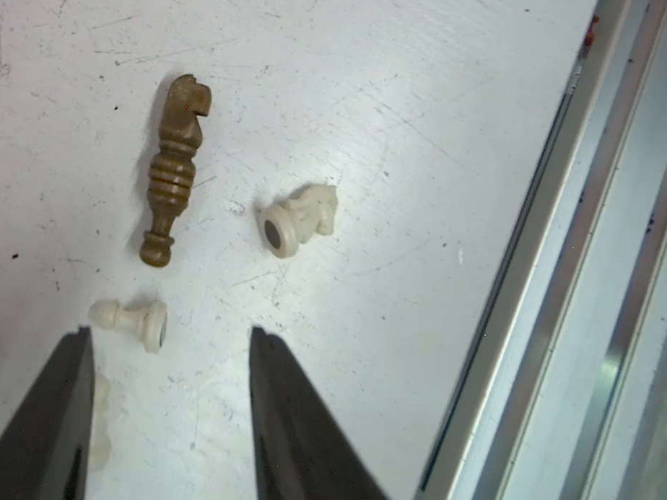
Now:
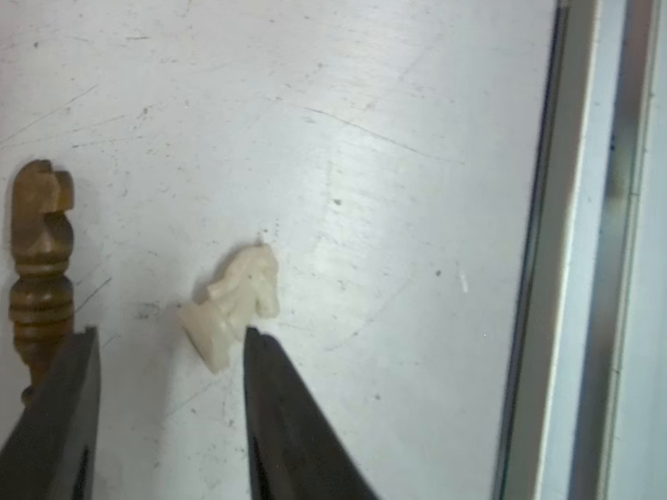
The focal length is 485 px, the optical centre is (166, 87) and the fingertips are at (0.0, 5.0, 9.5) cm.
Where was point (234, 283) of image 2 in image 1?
[307, 203]
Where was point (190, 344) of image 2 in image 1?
[264, 237]
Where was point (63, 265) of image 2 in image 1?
[194, 151]
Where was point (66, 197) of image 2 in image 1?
[207, 105]
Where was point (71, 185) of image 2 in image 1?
[210, 100]
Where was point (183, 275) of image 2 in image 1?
[267, 190]
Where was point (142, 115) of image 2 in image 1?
[264, 69]
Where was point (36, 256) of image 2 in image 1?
[181, 137]
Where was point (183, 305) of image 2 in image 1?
[263, 210]
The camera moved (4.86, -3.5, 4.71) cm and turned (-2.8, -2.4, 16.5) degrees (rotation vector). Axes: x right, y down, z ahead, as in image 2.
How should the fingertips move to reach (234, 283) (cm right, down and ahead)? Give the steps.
Match in image 1: (307, 203)
Lens distortion: small
With the camera's turn undone = (307, 203) rotated by (2.8, 2.4, -16.5) degrees = (352, 132)
Parallax in y = 132 − 283 = -151 px
Pixels from centre = 132 − 87 = 45 px
Depth = (focal length × move down − pixels from centre × move ahead) / parallax = (485 × (-3.5) − 45 × 4.71) / (-151) = (-1697.5 − 211.95) / (-151) = -1909.45 / (-151) = 12.6 cm
Right of the camera ≈ 1.8 cm
Down from the camera ≈ 4.8 cm
From the fingertips = (right, down, depth) − fingertips = (1.8, 4.8, 12.6) − (0.0, 5.0, 9.5) = (1.8, -0.2, 3.1) cm
Is that point where the fingertips would close? no
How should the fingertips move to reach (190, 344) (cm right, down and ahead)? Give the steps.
Match in image 1: (264, 237)
Lens distortion: small
With the camera's turn undone = (264, 237) rotated by (2.8, 2.4, -16.5) degrees = (319, 177)
Parallax in y = 177 − 344 = -167 px
Pixels from centre = 177 − 87 = 90 px
Depth = (focal length × move down − pixels from centre × move ahead) / parallax = (485 × (-3.5) − 90 × 4.71) / (-167) = (-1697.5 − 423.9) / (-167) = -2121.4 / (-167) = 12.7 cm
Right of the camera ≈ 0.6 cm
Down from the camera ≈ 6.3 cm
From the fingertips = (right, down, depth) − fingertips = (0.6, 6.3, 12.7) − (0.0, 5.0, 9.5) = (0.6, 1.3, 3.2) cm
Is that point where the fingertips would close? no
